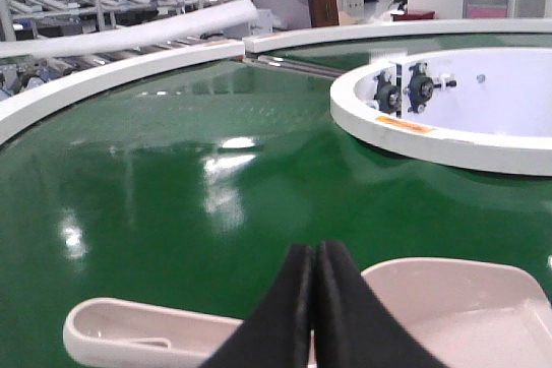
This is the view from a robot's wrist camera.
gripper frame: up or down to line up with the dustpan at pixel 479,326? Down
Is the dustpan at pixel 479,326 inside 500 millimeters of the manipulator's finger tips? Yes
